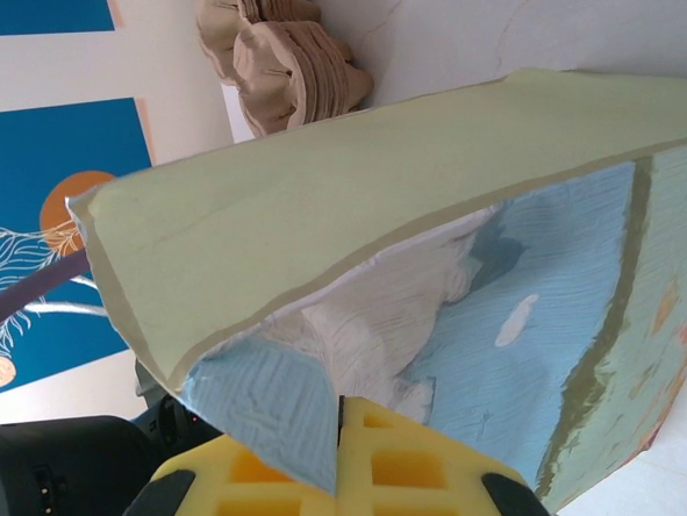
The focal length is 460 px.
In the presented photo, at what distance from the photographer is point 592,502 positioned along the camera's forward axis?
0.335 meters

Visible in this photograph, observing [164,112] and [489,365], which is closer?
[489,365]

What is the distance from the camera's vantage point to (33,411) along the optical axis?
0.708 m

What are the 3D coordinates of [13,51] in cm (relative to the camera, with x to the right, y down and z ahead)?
(-49.6, -31.0, 66.5)

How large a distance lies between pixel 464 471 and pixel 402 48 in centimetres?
36.7

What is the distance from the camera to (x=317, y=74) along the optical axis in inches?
14.14

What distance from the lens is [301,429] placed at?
67 millimetres

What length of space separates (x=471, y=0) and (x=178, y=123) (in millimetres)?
626

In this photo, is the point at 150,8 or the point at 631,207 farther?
the point at 150,8

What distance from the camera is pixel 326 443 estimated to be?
67 mm

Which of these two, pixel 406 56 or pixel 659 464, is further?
pixel 406 56

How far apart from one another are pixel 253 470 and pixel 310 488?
0.014m

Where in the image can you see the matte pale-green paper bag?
[345,186]

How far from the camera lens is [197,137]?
2.681ft

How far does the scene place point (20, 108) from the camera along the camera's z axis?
674mm

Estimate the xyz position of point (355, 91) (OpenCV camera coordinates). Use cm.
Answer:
(1.0, -14.3, 39.0)

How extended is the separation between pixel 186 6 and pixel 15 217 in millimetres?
458

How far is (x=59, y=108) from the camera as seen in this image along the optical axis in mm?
701
